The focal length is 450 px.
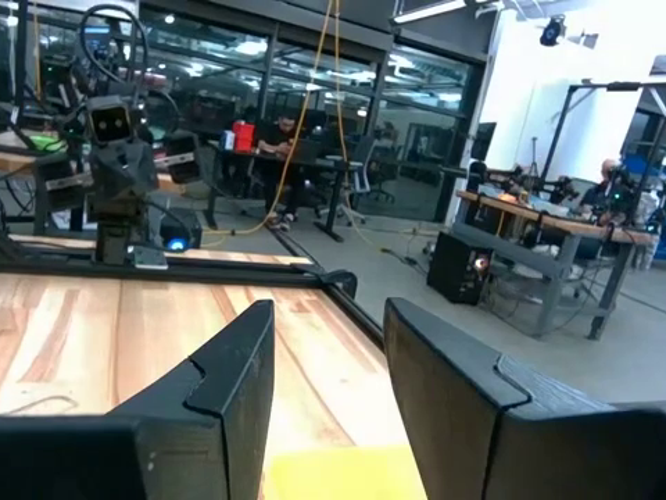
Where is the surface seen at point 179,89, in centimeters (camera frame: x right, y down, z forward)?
(-157.0, -164.1, 449.7)

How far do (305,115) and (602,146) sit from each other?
2.829m

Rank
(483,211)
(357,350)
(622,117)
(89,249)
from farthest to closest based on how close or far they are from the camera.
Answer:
1. (622,117)
2. (483,211)
3. (89,249)
4. (357,350)

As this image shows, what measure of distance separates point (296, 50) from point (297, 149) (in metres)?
1.059

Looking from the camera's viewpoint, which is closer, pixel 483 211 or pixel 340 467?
pixel 340 467

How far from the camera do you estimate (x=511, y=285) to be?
366.4cm

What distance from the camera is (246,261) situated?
33.45 inches

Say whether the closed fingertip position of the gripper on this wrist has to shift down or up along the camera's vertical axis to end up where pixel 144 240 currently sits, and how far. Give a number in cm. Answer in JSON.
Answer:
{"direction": "up", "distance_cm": 3.4}

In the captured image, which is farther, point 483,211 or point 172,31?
point 172,31

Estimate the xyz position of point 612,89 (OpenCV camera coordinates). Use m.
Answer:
(2.252, -1.297, 3.815)

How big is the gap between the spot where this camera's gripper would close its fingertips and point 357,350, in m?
0.538

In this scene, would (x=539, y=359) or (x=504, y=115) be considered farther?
(x=504, y=115)

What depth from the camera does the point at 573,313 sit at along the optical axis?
3.652m

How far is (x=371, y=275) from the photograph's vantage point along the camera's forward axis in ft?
13.055

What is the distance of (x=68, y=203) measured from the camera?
49.9cm

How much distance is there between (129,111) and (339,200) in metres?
4.438

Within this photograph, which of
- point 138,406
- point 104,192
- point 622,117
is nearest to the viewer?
point 138,406

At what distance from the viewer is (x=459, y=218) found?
395.4 cm

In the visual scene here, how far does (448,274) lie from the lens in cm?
374.1

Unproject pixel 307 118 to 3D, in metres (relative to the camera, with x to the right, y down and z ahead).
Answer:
(-0.278, -1.381, 4.752)

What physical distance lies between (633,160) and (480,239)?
1.781 metres

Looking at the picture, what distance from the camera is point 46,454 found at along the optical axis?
34 millimetres

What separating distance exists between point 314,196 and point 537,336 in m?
2.563

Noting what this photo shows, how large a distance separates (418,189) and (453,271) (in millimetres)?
2086

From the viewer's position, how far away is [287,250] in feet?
12.405

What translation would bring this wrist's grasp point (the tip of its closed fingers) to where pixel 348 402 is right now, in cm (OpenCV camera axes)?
(1.5, 15.1, 39.6)

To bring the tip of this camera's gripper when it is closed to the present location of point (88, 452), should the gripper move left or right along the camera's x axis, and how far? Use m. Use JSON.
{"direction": "left", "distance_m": 0.021}
